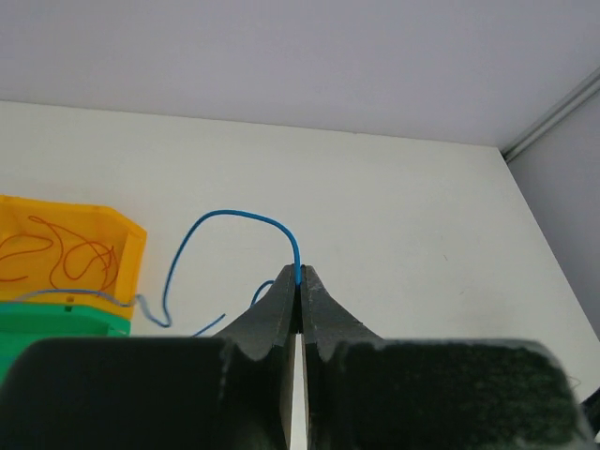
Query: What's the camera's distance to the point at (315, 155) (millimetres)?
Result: Roughly 683 millimetres from the viewpoint.
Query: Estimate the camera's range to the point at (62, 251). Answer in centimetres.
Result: Its depth is about 45.6 centimetres.
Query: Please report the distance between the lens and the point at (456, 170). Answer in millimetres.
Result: 796 millimetres.
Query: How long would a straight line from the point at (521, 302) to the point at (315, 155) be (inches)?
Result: They're about 18.6 inches apart.
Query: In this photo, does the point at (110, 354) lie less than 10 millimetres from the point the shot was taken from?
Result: no
